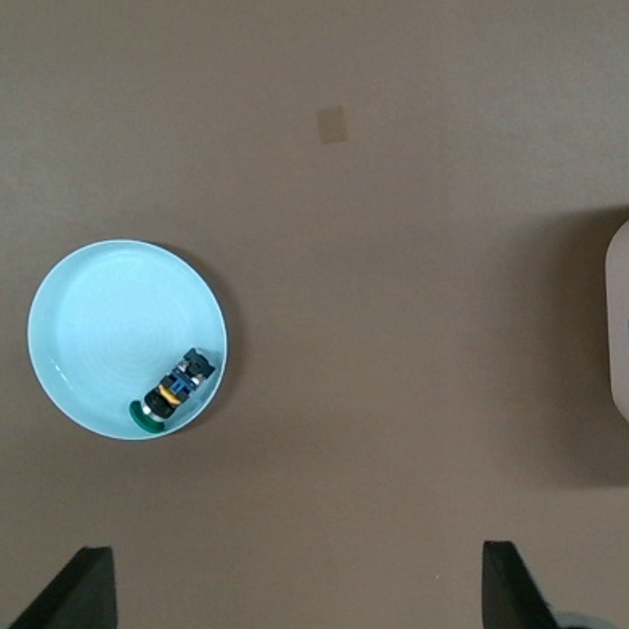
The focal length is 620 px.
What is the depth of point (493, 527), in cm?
59.1
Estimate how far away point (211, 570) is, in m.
0.613
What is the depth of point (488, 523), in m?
0.591
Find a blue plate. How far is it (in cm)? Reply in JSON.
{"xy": [121, 308], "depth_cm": 57.4}
